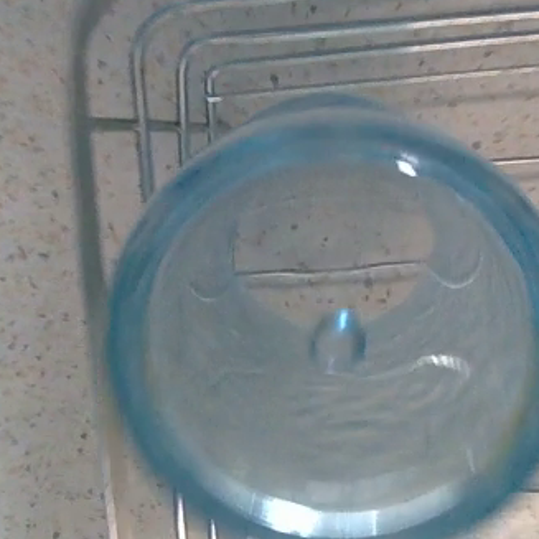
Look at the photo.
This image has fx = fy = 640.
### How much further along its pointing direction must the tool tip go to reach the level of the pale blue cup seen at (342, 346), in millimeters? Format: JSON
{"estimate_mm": 135}

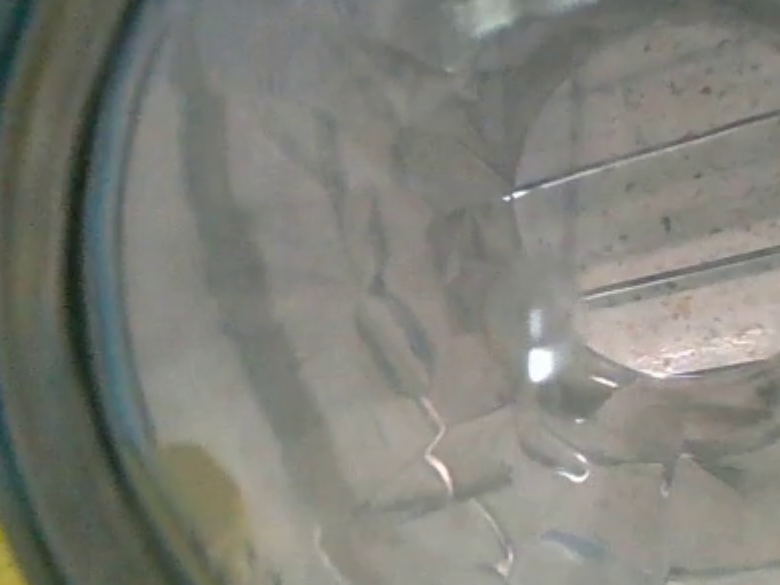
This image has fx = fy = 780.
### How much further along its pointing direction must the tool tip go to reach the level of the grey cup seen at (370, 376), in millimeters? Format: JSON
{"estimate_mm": 111}

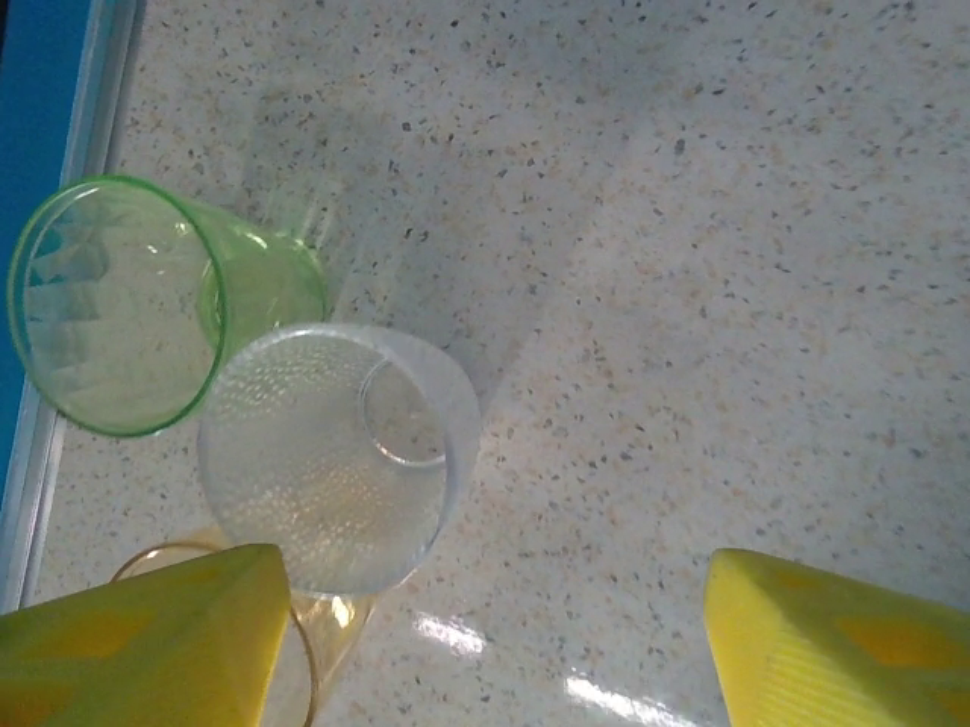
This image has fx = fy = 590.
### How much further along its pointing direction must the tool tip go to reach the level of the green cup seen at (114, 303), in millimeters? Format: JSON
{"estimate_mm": 115}

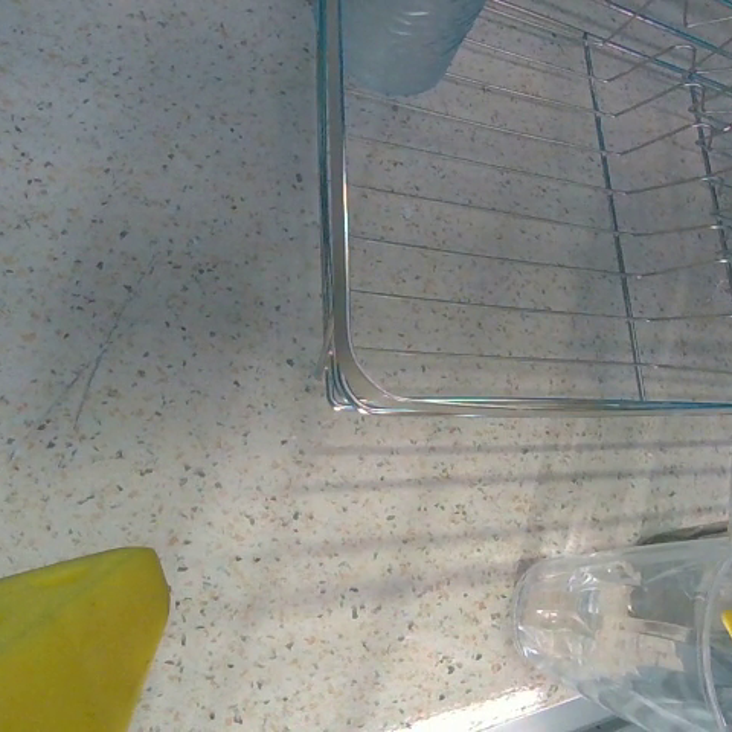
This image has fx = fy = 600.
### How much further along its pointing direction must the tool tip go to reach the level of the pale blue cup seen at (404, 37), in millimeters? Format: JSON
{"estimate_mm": 284}

